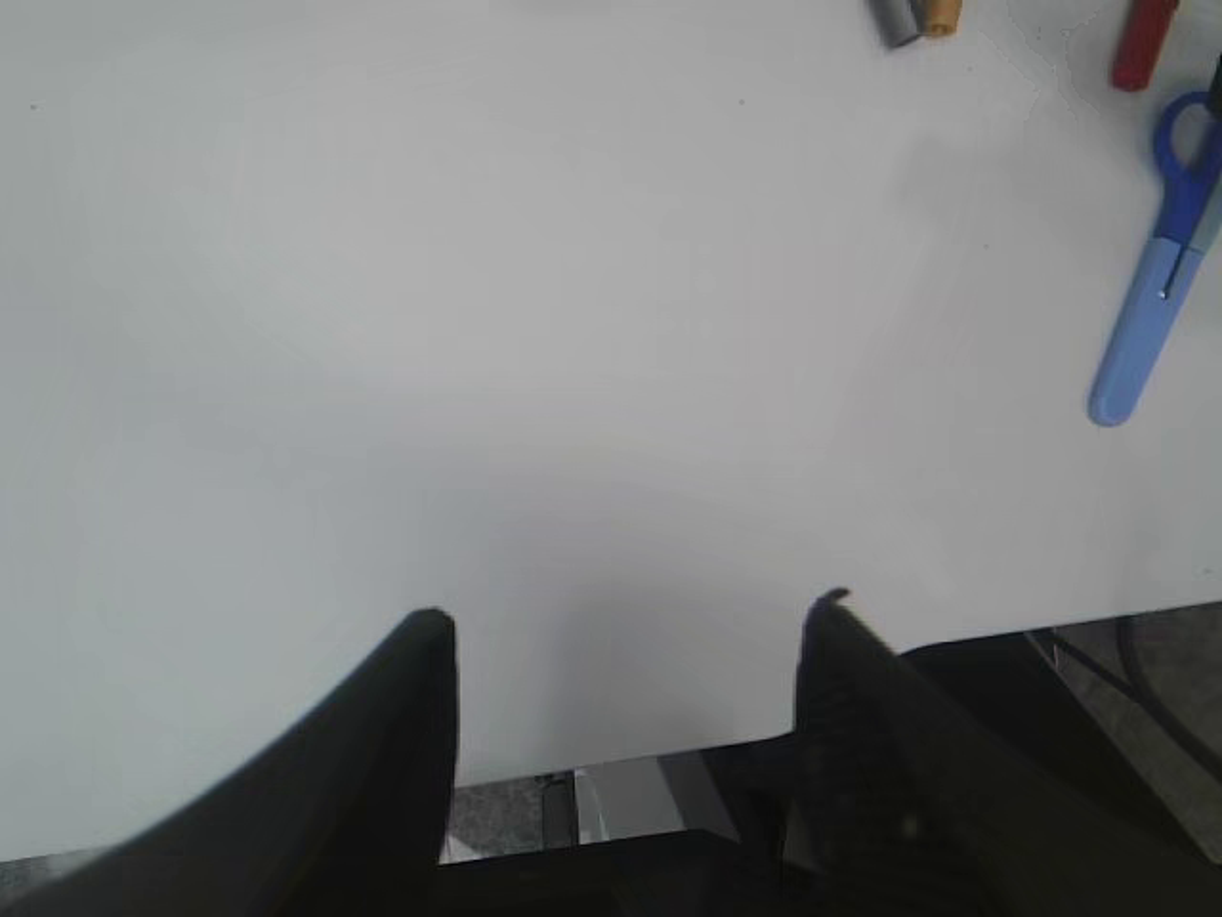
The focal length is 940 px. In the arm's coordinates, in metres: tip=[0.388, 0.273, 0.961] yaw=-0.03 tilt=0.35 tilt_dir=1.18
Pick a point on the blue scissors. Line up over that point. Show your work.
Blue scissors: pixel (1190, 220)
Spot straight below the gripper: (543, 495)
Gap right in the picture: about 0.230 m
Gap up in the picture: about 0.100 m
Picture right, in the arm's axes = (cos(yaw), sin(yaw)) = (cos(-0.03), sin(-0.03)) = (1.000, -0.030)
Picture up, in the arm's axes = (-sin(yaw), cos(yaw)) = (0.030, 1.000)
Move = gap right * picture right + gap up * picture up = 0.230 * (1.000, -0.030) + 0.100 * (0.030, 1.000) = (0.233, 0.093) m
New position = tip + move = (0.388, 0.273) + (0.233, 0.093) = (0.621, 0.366) m
Distance to move = sqrt(0.233^2 + 0.093^2) = 0.251 m
Already lined up (within 0.02 m)? 0.251 >= 0.02, so no
